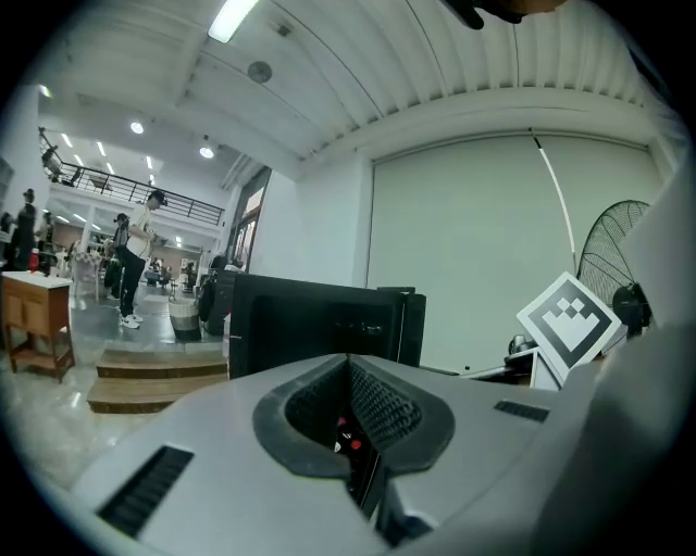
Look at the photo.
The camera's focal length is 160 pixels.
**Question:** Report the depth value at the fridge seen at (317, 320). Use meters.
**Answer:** I'd say 0.339 m.

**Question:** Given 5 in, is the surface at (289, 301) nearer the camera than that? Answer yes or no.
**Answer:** no

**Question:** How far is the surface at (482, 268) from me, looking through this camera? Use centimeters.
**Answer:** 112.4 cm.

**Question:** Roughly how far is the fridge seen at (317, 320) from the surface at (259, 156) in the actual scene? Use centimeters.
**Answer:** They're about 269.3 cm apart.

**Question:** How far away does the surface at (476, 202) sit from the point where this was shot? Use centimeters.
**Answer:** The camera is 119.7 cm from the surface at (476, 202).

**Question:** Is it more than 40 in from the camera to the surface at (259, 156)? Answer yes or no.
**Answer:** yes

